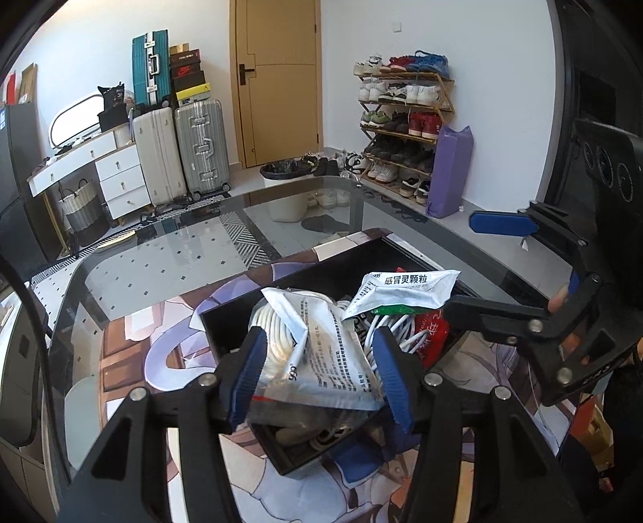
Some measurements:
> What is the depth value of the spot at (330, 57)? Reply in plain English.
The spot at (330, 57) is at a depth of 1.562 metres.
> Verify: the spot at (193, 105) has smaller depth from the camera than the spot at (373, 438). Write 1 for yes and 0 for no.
0
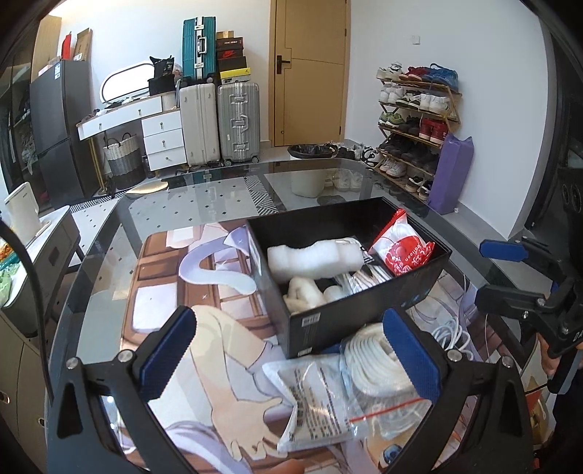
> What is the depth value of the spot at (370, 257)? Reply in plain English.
The spot at (370, 257) is at a depth of 0.211 metres.
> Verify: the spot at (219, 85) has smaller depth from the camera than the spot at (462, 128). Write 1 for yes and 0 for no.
0
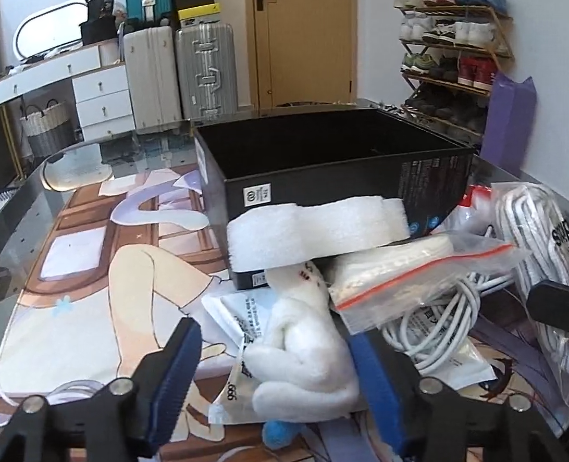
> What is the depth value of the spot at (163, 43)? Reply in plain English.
The spot at (163, 43) is at a depth of 1.340 metres.
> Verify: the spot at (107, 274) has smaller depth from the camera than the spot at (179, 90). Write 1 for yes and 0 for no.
1
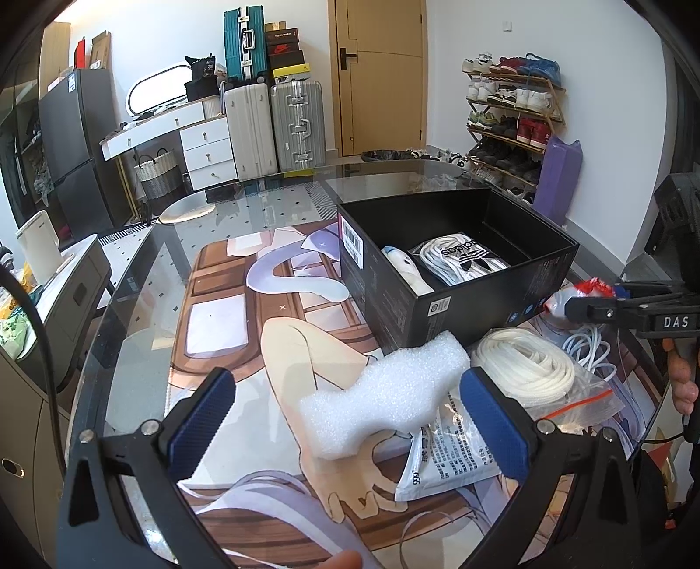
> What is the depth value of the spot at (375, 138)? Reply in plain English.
The spot at (375, 138) is at a depth of 1.975 metres.
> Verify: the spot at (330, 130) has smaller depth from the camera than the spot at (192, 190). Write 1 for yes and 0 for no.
0
